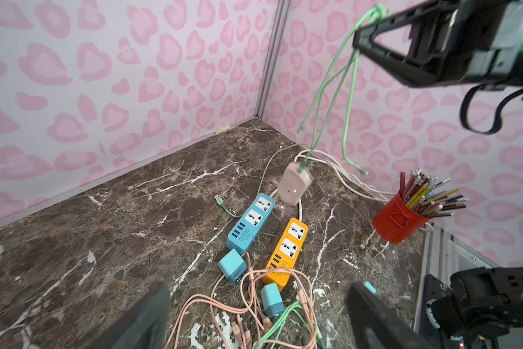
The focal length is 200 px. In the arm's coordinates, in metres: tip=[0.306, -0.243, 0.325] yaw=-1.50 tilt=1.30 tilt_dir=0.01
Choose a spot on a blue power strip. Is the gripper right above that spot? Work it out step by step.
Blue power strip: pixel (252, 221)
Going straight down, the gripper lands: below the image
Error right in the image ≈ 0.048 m
Error up in the image ≈ 0.244 m
Image right, in the arm's axes = (cos(yaw), sin(yaw)) = (cos(-1.50), sin(-1.50)) = (0.071, -0.997)
Image up, in the arm's axes = (-sin(yaw), cos(yaw)) = (0.997, 0.071)
Move = error right · image right + error up · image up = 0.048 · (0.071, -0.997) + 0.244 · (0.997, 0.071) = (0.247, -0.031) m
Goal = tip + move = (0.306, -0.243) + (0.247, -0.031) = (0.553, -0.274) m
Length of the move = √(0.247² + (-0.031)²) = 0.249 m
Lined up (within 0.02 m)? 0.249 ≥ 0.02, so no
